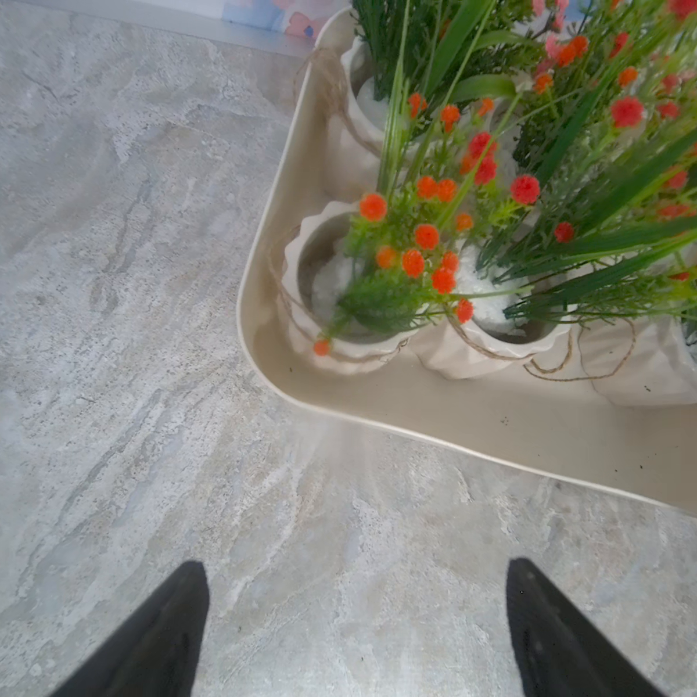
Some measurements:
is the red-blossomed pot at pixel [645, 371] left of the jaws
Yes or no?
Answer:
no
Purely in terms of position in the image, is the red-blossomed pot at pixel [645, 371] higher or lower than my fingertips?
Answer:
In the image, the red-blossomed pot at pixel [645, 371] appears higher than the fingertips.
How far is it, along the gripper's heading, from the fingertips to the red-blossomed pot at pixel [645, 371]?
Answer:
It's 17.8 cm.
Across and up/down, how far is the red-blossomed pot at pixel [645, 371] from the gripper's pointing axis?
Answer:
Move 20.3 cm to the right and 4.7 cm down.
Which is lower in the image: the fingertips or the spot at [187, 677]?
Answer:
The spot at [187, 677] is lower in the image.
